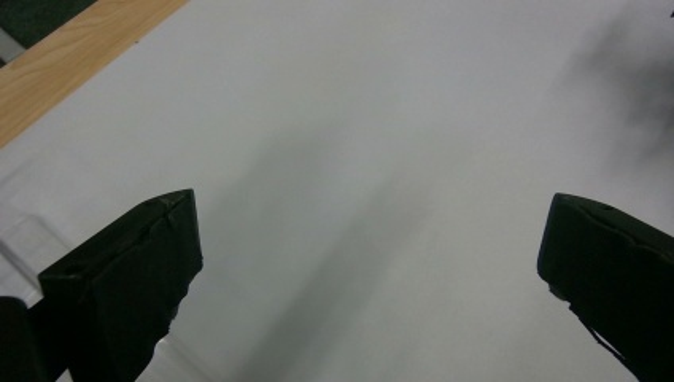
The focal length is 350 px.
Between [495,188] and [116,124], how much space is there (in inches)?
11.47

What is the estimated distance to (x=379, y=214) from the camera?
0.245 meters

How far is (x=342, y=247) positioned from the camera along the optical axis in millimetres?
235

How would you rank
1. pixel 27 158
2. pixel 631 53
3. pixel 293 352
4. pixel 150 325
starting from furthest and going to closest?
pixel 631 53, pixel 27 158, pixel 293 352, pixel 150 325

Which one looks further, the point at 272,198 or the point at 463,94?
the point at 463,94

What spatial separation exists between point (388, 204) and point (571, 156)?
15.1cm

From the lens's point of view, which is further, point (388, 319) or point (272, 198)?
point (272, 198)

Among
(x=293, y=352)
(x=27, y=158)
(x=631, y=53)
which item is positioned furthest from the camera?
(x=631, y=53)

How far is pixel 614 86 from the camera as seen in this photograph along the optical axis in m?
0.294

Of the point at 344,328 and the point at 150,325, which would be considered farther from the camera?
the point at 344,328

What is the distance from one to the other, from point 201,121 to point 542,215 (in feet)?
0.870

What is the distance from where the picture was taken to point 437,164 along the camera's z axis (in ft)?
0.855

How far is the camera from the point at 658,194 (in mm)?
256

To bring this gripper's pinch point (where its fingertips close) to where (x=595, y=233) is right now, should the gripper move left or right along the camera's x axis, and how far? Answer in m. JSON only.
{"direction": "right", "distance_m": 0.045}

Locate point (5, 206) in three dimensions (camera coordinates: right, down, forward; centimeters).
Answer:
(-23.2, 1.0, 24.0)

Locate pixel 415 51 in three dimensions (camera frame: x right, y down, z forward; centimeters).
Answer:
(6.9, -12.2, 30.0)

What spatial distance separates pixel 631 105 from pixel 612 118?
2.4 centimetres

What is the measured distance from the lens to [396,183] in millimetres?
254

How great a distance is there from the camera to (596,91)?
0.955 feet

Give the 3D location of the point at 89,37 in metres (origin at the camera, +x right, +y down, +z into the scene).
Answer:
(-0.216, -0.134, 0.298)

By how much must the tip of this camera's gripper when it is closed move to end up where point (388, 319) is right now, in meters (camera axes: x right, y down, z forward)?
(0.023, 0.074, 0.106)

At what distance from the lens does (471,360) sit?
212 mm

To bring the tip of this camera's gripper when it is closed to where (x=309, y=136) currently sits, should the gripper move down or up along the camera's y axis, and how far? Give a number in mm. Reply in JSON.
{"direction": "up", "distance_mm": 50}

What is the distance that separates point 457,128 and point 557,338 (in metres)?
0.160

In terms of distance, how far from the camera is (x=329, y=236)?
9.37 inches

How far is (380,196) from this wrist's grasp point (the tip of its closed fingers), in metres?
0.138

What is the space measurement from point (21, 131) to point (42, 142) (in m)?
0.021
